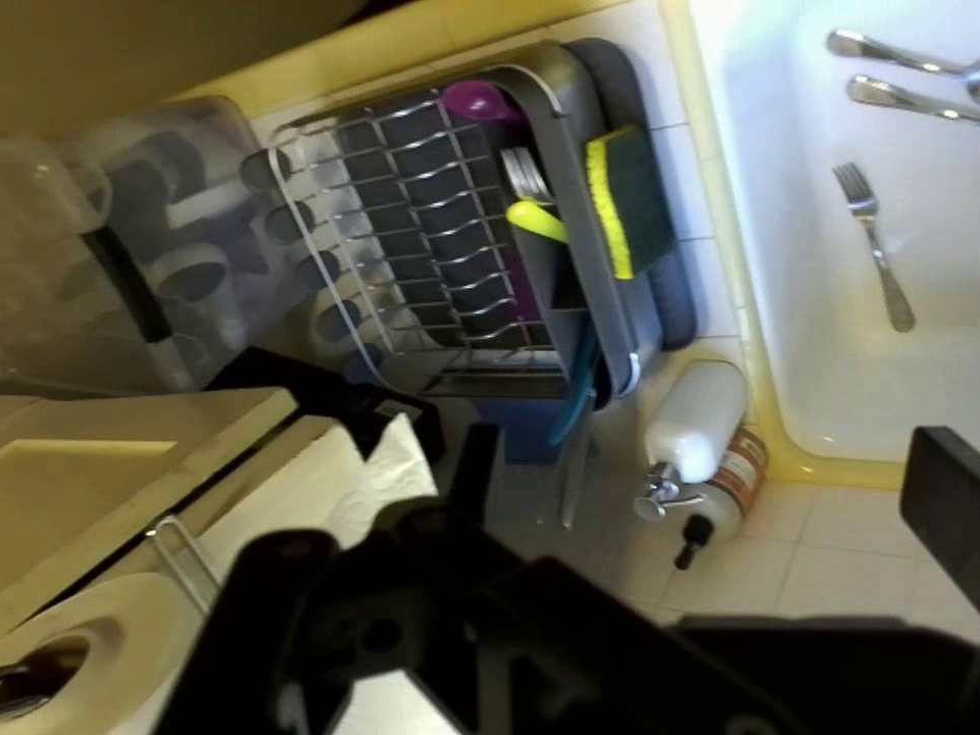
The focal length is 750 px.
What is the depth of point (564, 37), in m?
0.659
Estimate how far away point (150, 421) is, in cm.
62.7
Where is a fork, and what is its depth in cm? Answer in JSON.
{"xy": [864, 205], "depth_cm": 78.0}
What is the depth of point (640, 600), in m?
0.731
